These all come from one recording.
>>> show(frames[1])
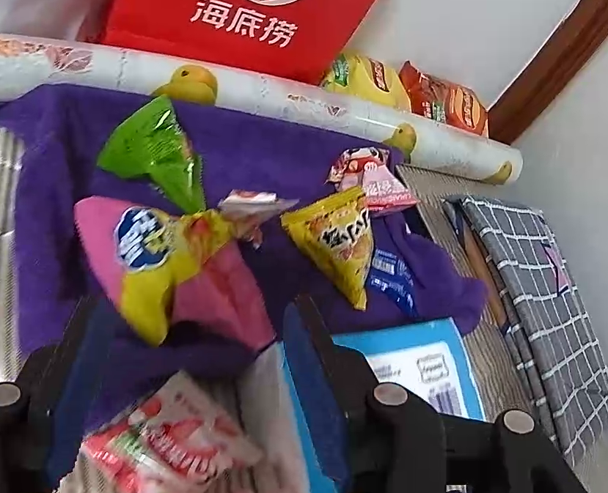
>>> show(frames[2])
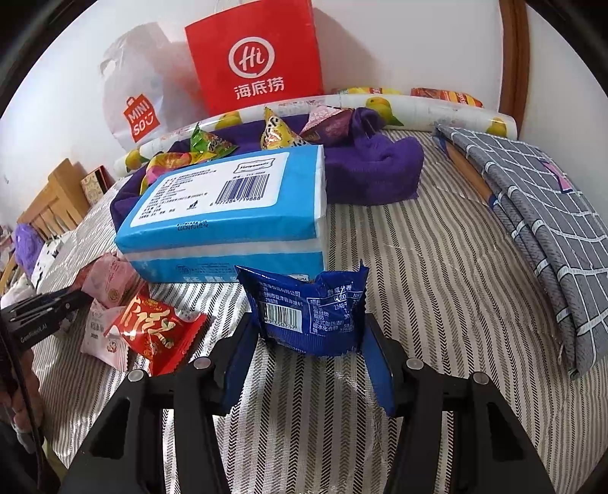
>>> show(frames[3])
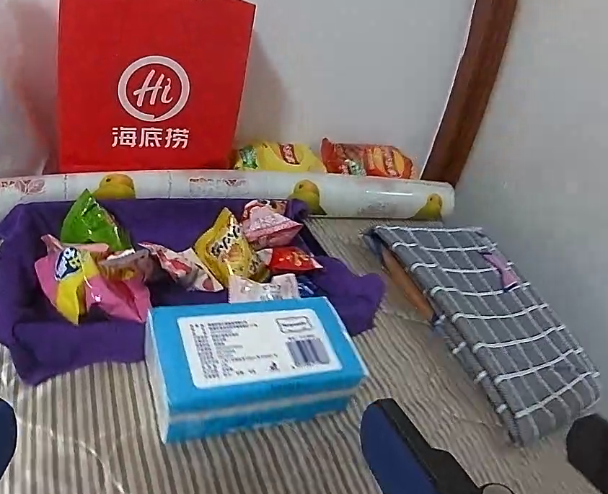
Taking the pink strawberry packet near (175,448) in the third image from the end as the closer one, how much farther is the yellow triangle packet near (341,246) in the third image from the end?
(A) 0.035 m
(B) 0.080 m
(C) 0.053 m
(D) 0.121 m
D

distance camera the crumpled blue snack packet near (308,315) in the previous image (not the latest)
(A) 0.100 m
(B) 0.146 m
A

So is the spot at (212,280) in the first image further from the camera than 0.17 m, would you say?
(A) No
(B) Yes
B

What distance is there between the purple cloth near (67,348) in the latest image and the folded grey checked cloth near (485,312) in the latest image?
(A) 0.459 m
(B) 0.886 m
A

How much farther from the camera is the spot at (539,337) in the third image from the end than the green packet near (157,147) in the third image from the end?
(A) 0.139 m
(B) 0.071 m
A

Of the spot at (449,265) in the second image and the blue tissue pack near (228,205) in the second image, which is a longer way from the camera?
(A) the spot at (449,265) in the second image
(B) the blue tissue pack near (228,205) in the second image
A

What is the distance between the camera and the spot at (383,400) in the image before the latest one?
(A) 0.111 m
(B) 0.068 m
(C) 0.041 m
B

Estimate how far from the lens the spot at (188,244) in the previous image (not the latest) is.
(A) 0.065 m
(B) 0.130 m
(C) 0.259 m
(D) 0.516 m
B

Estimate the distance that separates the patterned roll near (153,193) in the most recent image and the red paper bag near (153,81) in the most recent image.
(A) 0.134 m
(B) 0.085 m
A

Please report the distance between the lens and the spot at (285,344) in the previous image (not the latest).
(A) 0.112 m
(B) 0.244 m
A

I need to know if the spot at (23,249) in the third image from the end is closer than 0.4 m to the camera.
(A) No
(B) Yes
B

